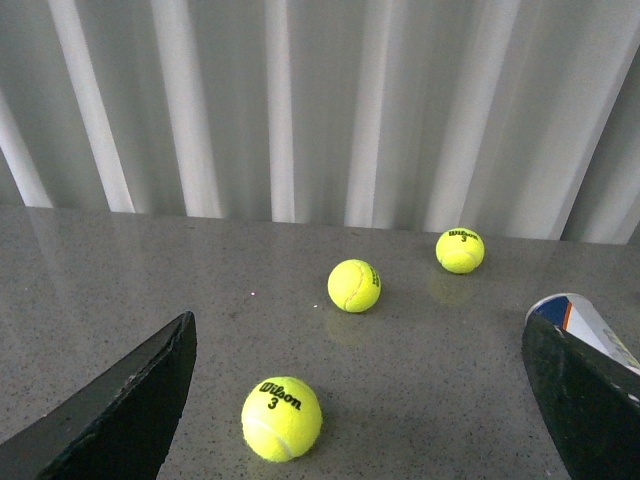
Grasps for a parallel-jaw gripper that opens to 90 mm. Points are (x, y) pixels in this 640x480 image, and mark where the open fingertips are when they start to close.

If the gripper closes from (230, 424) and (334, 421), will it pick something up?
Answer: Yes

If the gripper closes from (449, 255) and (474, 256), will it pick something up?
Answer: No

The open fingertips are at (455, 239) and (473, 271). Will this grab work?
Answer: Yes

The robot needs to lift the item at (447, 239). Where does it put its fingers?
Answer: [[433, 251], [486, 255]]

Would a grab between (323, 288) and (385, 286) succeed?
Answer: Yes

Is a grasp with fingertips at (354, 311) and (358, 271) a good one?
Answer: Yes

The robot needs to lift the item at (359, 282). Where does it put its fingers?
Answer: [[321, 280], [387, 295]]

